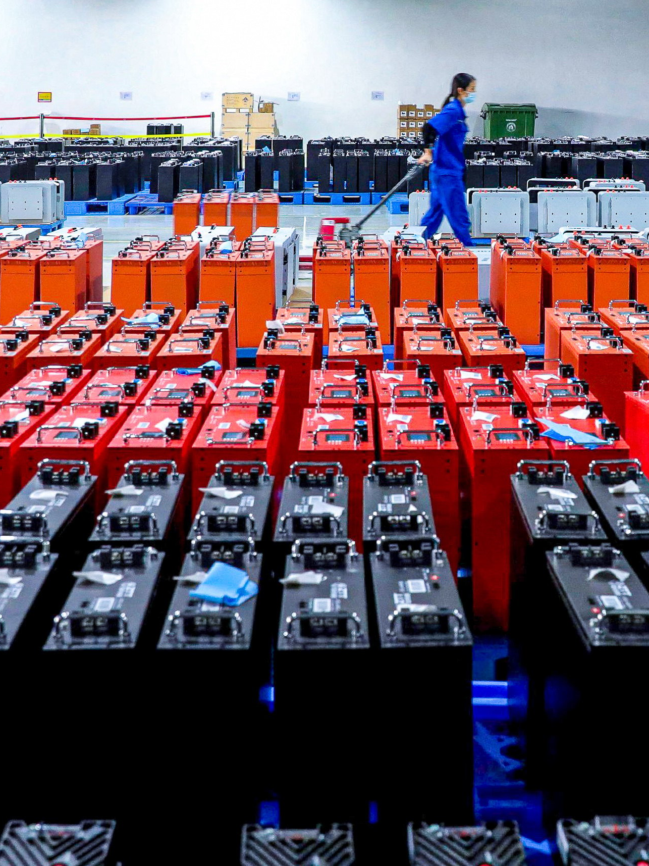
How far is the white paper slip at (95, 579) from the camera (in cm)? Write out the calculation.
Opposite edges: (73, 573), (120, 580)
Actual size ~ 11.8 cm
Size in the image = sqrt((120 - 73)**2 + (580 - 573)**2) = 48 px
Focal length ~ 1300 px
Distance from the camera = focal length * actual size / size in the image = 1300 * 11.8 / 48 = 319.6 cm
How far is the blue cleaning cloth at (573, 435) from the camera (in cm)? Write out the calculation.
Opposite edges: (537, 421), (609, 443)
Actual size ~ 28.2 cm
Size in the image = sqrt((609 - 537)**2 + (443 - 421)**2) = 75 px
Distance from the camera = focal length * actual size / size in the image = 1300 * 28.2 / 75 = 488.8 cm
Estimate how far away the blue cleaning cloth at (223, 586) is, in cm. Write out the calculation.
Opposite edges: (189, 594), (258, 586)
Actual size ~ 16.6 cm
Size in the image = sqrt((258 - 189)**2 + (594 - 586)**2) = 69 px
Distance from the camera = focal length * actual size / size in the image = 1300 * 16.6 / 69 = 312.8 cm
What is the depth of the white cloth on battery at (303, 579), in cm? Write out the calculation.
Opposite edges: (280, 580), (325, 577)
Actual size ~ 11.4 cm
Size in the image = sqrt((325 - 280)**2 + (580 - 577)**2) = 45 px
Distance from the camera = focal length * actual size / size in the image = 1300 * 11.4 / 45 = 329.3 cm
